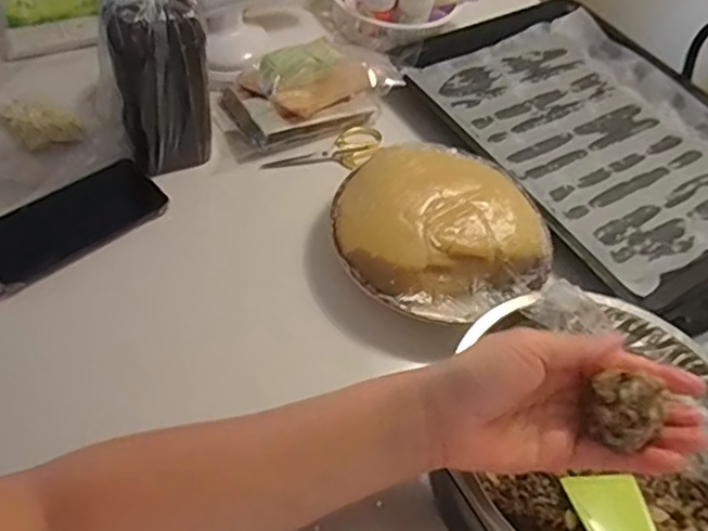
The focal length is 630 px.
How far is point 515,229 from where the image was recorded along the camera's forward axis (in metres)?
0.55

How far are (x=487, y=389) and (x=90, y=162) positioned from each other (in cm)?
44.2

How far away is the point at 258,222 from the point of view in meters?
0.66

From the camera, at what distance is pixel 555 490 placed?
424 millimetres

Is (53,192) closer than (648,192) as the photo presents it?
Yes

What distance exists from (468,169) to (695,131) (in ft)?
1.06

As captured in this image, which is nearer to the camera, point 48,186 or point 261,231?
point 48,186

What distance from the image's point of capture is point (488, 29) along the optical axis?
76.9 cm

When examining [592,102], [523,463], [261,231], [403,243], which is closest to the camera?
[523,463]

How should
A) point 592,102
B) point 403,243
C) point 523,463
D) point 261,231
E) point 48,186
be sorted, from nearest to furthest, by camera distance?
point 523,463, point 403,243, point 48,186, point 261,231, point 592,102

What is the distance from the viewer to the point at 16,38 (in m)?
0.67

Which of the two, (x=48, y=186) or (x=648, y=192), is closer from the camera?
(x=48, y=186)

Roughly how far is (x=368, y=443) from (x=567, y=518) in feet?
0.51

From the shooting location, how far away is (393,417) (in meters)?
0.35

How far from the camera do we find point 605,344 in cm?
36.3

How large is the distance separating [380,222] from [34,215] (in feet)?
1.04

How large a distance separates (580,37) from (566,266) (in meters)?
0.38

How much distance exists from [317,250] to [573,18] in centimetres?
47.8

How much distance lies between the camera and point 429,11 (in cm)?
72.2

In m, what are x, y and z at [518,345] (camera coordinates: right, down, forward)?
(0.087, 0.043, 0.349)

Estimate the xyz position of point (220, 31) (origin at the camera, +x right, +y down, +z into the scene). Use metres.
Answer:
(-0.144, -0.250, 0.663)

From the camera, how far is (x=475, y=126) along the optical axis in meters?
0.69

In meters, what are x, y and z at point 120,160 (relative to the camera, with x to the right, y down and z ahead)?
(-0.229, -0.102, 0.597)
